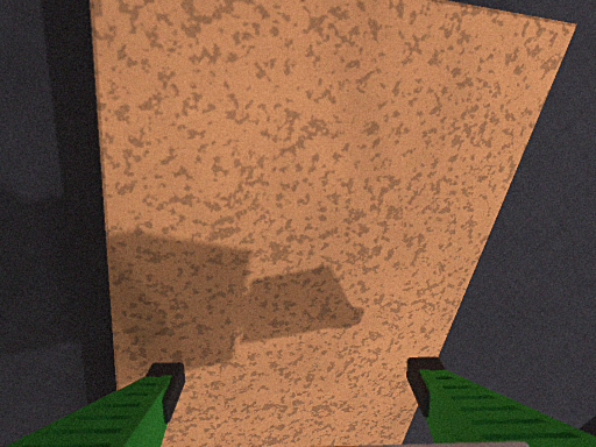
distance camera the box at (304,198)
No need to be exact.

around 5in

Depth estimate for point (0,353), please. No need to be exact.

around 6in

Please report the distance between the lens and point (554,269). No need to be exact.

around 9in

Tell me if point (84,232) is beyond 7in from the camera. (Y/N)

N

